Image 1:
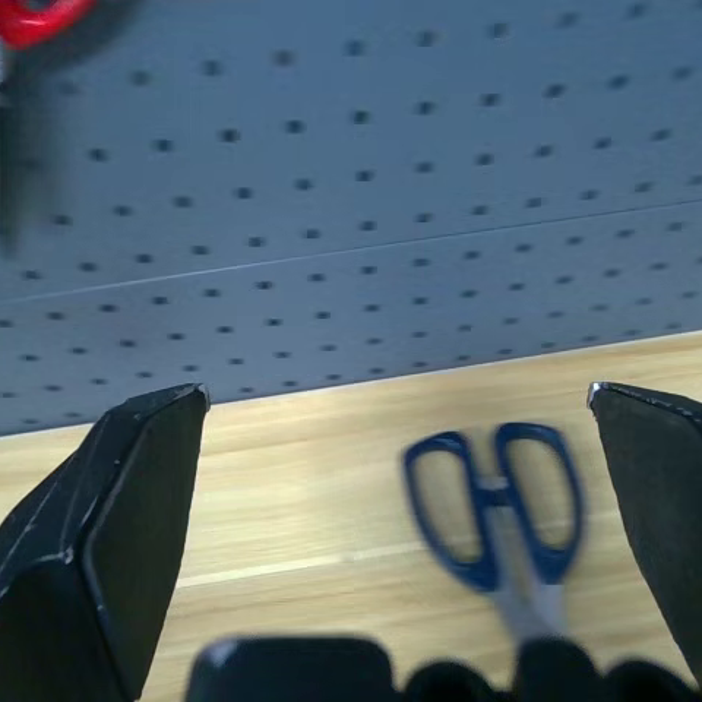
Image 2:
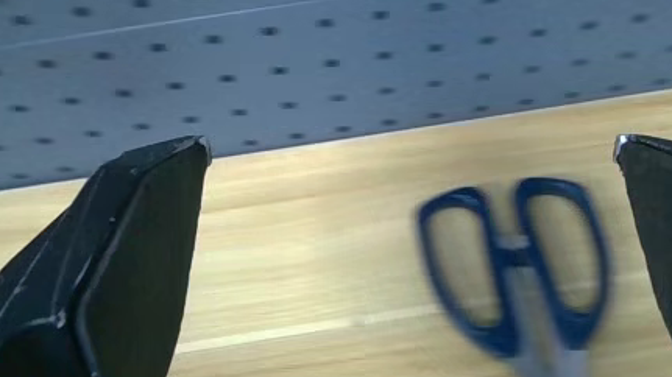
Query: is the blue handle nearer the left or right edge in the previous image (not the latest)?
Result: right
